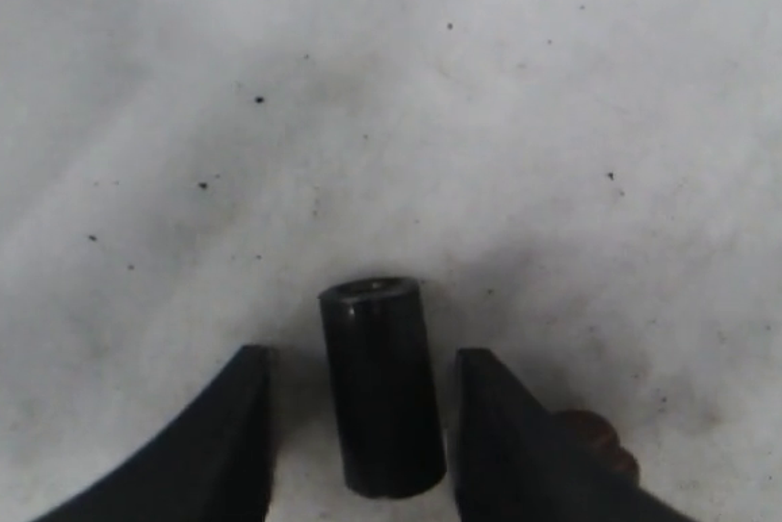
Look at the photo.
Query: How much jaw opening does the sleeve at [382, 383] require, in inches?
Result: 0.7 in.
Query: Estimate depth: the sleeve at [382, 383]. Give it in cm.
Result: 11.5 cm.
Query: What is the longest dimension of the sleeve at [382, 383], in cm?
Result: 3.8 cm.
